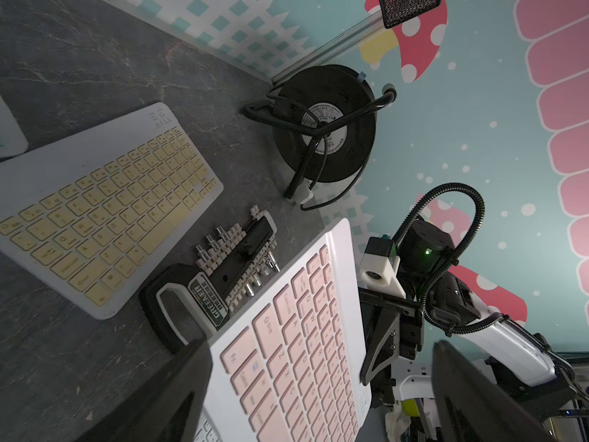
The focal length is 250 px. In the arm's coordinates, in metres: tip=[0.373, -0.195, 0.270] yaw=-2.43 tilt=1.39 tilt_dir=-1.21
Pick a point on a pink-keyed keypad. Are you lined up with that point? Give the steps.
Pink-keyed keypad: pixel (285, 361)
Spot straight below the gripper: (28, 399)
Offset right in the picture: about 0.059 m
Offset up in the picture: about 0.015 m
Picture right, in the arm's axes = (cos(yaw), sin(yaw)) = (cos(-2.43), sin(-2.43)) = (-0.757, -0.653)
Picture up, in the arm's axes = (-sin(yaw), cos(yaw)) = (0.653, -0.757)
Move = offset right * picture right + offset up * picture up = 0.059 * (-0.757, -0.653) + 0.015 * (0.653, -0.757) = (-0.035, -0.050) m
Goal = tip + move = (0.373, -0.195) + (-0.035, -0.050) = (0.338, -0.245) m
Distance to move = sqrt((-0.035)^2 + (-0.050)^2) = 0.061 m
Lined up (within 0.02 m)? 0.061 >= 0.02, so no
